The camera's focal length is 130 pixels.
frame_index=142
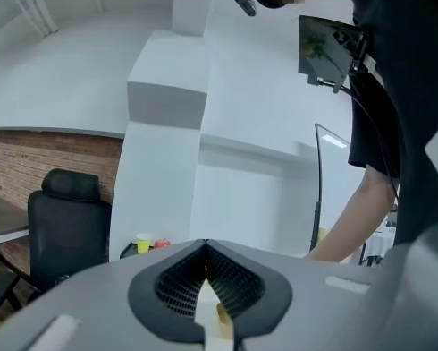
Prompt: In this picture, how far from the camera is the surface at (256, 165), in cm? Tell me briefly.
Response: Approximately 100.5 cm.

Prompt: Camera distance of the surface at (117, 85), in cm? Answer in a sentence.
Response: It's roughly 65.3 cm from the lens.

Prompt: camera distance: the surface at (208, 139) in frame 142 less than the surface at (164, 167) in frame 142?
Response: No

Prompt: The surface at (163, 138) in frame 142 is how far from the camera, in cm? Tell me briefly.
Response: Close to 65.7 cm.

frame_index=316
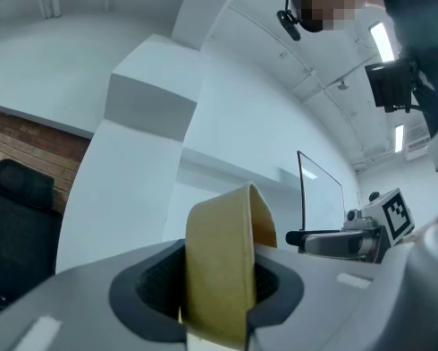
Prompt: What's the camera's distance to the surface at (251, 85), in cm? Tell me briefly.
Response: 123.7 cm, roughly.

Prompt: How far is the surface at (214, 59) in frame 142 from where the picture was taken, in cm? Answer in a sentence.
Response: The surface at (214, 59) in frame 142 sits about 86.6 cm away.

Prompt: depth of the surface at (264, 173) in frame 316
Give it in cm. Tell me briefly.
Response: Estimated at 92.3 cm.

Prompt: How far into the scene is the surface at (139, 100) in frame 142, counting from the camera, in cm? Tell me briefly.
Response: Estimated at 55.3 cm.

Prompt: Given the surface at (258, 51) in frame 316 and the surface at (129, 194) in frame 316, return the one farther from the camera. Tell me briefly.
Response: Probably the surface at (258, 51) in frame 316.

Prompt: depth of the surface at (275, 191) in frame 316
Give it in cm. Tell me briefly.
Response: Approximately 111.8 cm.

